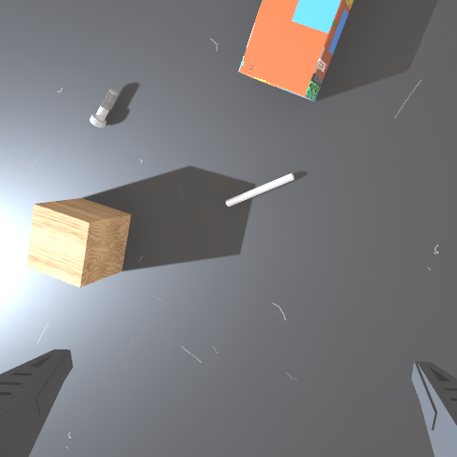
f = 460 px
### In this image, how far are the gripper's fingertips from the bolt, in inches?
11.8

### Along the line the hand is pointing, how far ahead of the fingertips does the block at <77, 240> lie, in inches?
8.0

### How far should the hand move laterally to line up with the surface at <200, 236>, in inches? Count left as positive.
+2.1

